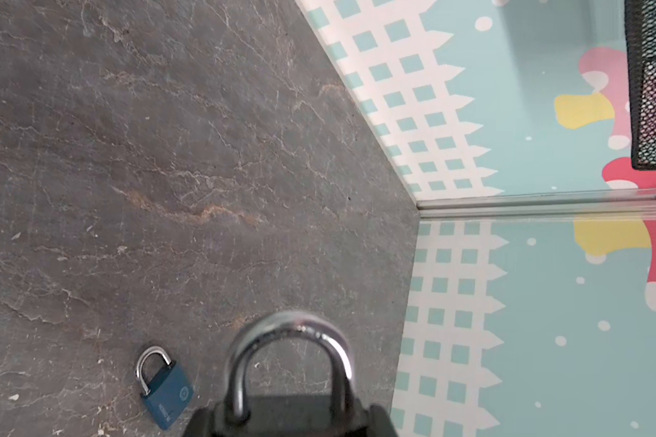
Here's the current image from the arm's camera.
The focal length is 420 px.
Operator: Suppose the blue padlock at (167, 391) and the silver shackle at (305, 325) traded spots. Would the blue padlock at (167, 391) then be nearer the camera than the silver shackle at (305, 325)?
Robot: yes
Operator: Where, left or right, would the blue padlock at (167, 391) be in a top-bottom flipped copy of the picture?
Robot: left
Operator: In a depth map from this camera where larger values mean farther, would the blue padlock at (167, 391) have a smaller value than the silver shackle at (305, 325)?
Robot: no
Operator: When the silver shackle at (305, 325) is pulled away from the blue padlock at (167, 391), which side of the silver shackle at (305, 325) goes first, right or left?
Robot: right
